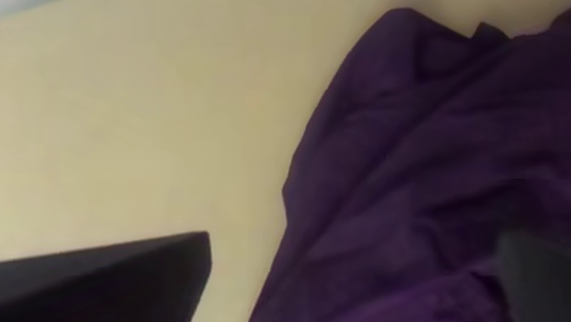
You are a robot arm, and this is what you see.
**Question:** Along the viewing direction, how far away is point (x=41, y=80)?
**Answer:** 447 millimeters

**Question:** Give me the depth of point (x=557, y=266).
**Answer:** 79 millimeters

**Question:** is point (x=221, y=15) more distant from the lens than point (x=39, y=144)
Reply YES or NO.
**Answer:** YES

**Question:** Not the pixel distance, the real one: how far is point (x=247, y=138) from point (x=41, y=80)?
**Answer:** 225 millimeters

